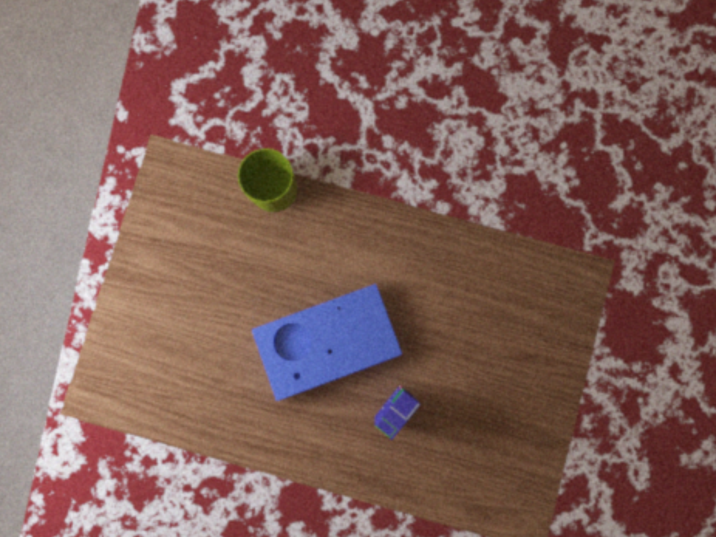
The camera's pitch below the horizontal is 80 deg.
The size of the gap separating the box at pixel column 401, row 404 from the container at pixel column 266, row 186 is 24 centimeters.
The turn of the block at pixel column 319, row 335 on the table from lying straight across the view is 20 deg.
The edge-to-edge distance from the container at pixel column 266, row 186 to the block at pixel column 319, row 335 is 12 centimeters.
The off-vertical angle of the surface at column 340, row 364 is 90 deg.
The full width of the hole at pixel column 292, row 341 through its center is 4 centimeters.
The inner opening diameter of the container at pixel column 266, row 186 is 6 centimeters.
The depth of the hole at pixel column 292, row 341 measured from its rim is 1 centimeter.
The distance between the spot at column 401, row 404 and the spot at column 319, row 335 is 12 centimeters.
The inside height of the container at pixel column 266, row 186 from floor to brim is 4 centimeters.
